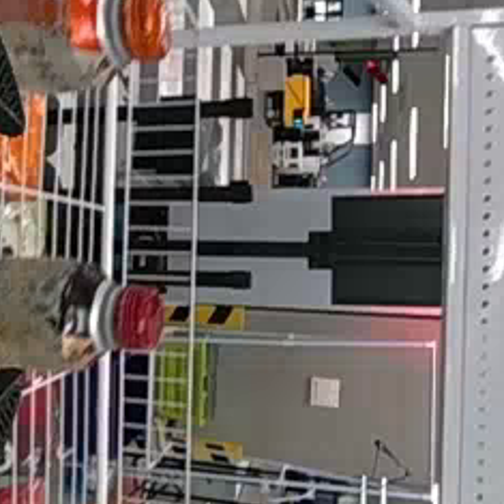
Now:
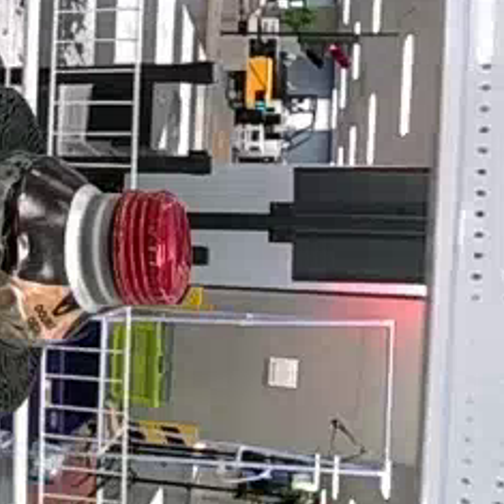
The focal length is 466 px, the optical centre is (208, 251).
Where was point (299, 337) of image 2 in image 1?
[340, 358]
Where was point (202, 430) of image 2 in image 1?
[245, 448]
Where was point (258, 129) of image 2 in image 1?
[297, 146]
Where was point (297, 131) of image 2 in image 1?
[336, 147]
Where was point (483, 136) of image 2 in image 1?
[486, 204]
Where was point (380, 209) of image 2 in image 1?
[417, 236]
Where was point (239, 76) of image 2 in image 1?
[276, 95]
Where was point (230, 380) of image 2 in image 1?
[273, 399]
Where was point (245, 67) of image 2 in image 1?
[283, 87]
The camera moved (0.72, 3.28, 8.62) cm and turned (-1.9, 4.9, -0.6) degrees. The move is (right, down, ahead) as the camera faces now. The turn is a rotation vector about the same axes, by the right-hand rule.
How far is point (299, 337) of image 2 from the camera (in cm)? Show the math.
Match in image 1: (340, 358)
Lens distortion: small
With the camera's turn undone = (340, 358) rotated by (1.9, -4.9, 0.6) degrees = (296, 341)
Disparity in y = 341 - 337 = 4 px, too small to triangulate
Depth ≈ 195.9 cm
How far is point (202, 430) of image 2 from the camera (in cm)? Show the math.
Match in image 1: (245, 448)
Lens distortion: small
With the camera's turn undone = (245, 448) rotated by (1.9, -4.9, 0.6) degrees = (203, 430)
Disparity in x = 203 - 202 = 1 px, too small to triangulate
Depth ≈ 202.6 cm
